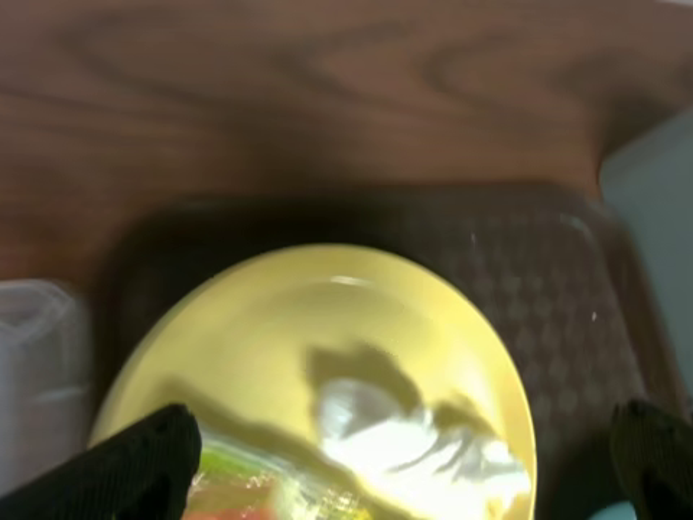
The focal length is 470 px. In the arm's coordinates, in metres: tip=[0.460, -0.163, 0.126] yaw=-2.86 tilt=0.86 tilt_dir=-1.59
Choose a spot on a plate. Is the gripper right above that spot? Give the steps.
Plate: at (319, 312)
Where the gripper would land: (303, 430)
Error right in the picture ≈ 0.003 m
Error up in the picture ≈ 0.052 m
Picture right, in the arm's axes = (cos(yaw), sin(yaw)) = (cos(-2.86), sin(-2.86)) = (-0.961, -0.278)
Picture up, in the arm's axes = (-sin(yaw), cos(yaw)) = (0.278, -0.961)
Move = error right × picture right + error up × picture up = 0.003 × (-0.961, -0.278) + 0.052 × (0.278, -0.961) = (0.012, -0.051) m
Target = tip + move = (0.460, -0.163) + (0.012, -0.051) = (0.472, -0.214) m
Distance to move = √(0.012² + (-0.051)²) = 0.052 m
Lined up (within 0.02 m)? 0.052 ≥ 0.02, so no
